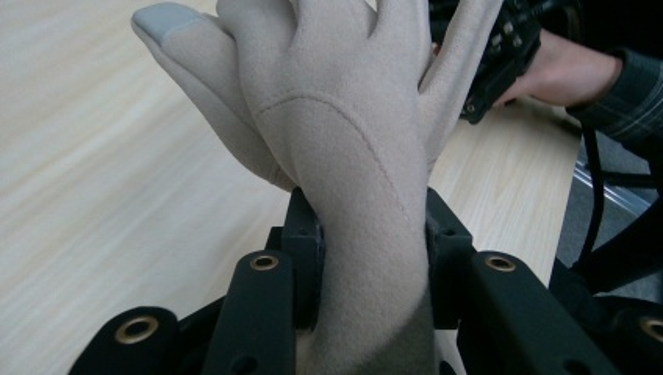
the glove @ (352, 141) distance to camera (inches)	3
